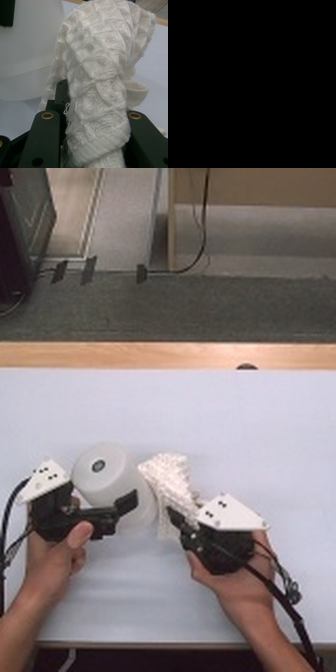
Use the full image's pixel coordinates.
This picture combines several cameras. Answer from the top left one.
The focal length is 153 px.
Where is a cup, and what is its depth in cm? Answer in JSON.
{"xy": [16, 52], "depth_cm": 11.4}
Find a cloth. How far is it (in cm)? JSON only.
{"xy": [103, 63], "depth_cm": 6.6}
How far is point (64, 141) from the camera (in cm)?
7.1
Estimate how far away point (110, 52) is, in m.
0.07
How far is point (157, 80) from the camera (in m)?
0.22
